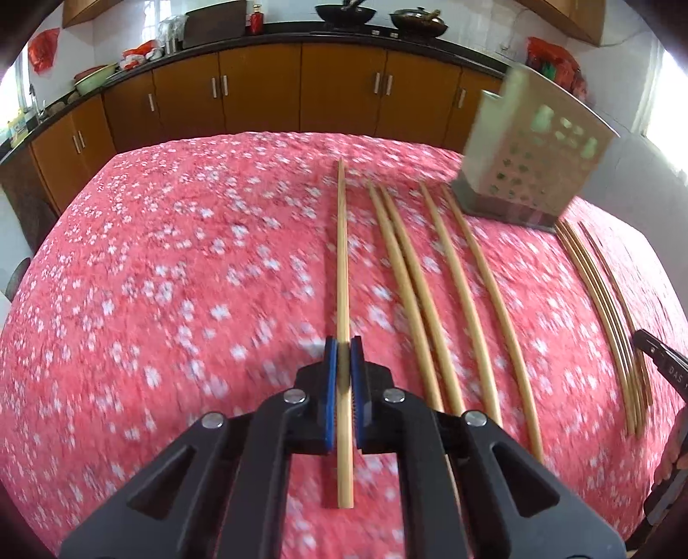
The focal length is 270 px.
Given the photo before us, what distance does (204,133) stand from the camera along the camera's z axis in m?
1.084

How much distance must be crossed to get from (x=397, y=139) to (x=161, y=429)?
57.16 inches

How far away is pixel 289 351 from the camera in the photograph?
129 millimetres

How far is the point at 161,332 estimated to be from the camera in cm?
12.4

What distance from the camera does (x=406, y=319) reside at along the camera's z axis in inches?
5.74

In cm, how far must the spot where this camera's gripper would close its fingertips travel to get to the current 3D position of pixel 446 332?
6.1

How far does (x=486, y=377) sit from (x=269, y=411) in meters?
0.116

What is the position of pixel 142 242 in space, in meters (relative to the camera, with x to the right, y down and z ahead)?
(-0.158, -0.030, 0.162)

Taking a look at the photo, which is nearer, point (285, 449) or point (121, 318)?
point (285, 449)

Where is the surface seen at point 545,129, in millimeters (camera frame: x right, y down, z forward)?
(157, -118, 134)

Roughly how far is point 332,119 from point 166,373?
1316 millimetres

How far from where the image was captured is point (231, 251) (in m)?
0.164

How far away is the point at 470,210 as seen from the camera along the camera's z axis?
0.704 feet

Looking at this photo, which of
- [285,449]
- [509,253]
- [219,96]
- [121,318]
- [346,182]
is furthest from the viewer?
[219,96]

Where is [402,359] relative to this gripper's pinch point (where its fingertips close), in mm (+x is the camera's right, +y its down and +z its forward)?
(31, 6, 1)

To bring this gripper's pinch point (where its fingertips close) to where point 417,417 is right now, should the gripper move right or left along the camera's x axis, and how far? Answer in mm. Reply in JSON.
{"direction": "right", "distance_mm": 20}

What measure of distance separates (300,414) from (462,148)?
1.588 meters

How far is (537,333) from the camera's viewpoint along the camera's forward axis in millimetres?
146

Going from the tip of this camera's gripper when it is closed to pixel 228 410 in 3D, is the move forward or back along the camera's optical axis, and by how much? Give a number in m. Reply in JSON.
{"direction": "back", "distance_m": 0.024}

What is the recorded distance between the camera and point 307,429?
0.202ft

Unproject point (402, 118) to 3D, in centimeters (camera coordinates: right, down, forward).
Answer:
(29.8, -81.6, 113.0)

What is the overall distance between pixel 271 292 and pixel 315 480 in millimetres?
103

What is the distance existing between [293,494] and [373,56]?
4.431 ft

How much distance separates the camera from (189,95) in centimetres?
88.8

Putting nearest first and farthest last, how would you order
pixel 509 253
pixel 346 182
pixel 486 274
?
pixel 486 274, pixel 509 253, pixel 346 182

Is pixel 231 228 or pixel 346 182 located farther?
pixel 346 182
